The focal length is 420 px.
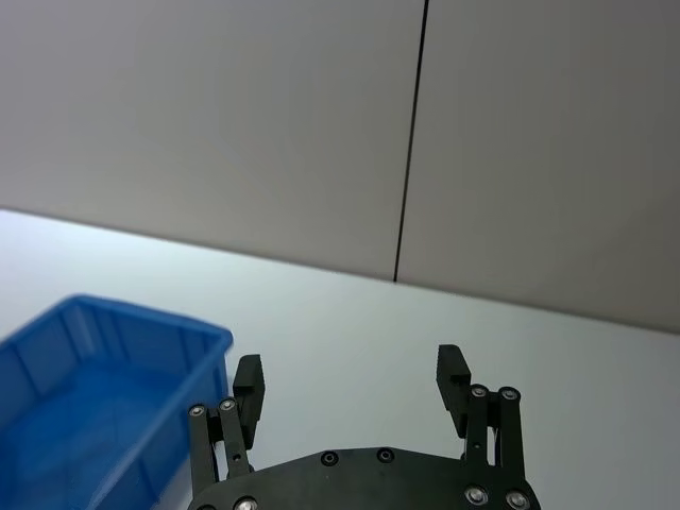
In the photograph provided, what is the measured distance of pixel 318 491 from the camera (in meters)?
0.103

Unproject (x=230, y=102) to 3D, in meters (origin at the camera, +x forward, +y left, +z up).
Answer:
(0.529, 0.137, 0.195)

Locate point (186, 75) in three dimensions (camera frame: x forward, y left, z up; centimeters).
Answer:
(53.0, 19.3, 22.9)

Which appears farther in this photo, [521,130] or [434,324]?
[434,324]

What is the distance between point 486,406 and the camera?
14.6 centimetres

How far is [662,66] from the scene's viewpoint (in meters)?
0.380

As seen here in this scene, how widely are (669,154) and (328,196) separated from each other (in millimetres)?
368

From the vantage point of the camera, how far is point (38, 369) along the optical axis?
0.371 metres

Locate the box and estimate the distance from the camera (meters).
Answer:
[118,310], 0.386 meters

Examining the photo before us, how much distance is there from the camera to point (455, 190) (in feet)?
1.622

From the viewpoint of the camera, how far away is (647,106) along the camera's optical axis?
1.302 feet

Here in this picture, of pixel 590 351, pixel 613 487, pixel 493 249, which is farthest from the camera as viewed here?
pixel 493 249

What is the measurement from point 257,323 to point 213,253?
18.4cm

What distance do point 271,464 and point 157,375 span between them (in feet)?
0.496

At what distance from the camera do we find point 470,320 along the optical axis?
0.500 meters

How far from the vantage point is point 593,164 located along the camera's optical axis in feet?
1.426

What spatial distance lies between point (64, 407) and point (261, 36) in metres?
0.433

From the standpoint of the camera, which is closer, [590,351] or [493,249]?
[590,351]
